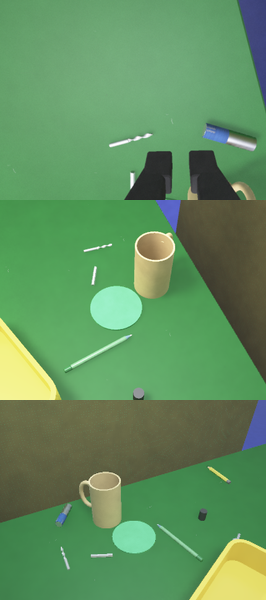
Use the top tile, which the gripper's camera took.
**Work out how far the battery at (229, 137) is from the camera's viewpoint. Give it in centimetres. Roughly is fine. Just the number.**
26

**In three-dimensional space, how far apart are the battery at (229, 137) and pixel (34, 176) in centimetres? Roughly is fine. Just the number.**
29

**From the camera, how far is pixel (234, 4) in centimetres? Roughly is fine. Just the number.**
22

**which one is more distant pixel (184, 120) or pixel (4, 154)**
pixel (4, 154)

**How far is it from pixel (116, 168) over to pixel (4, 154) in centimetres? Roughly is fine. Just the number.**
16

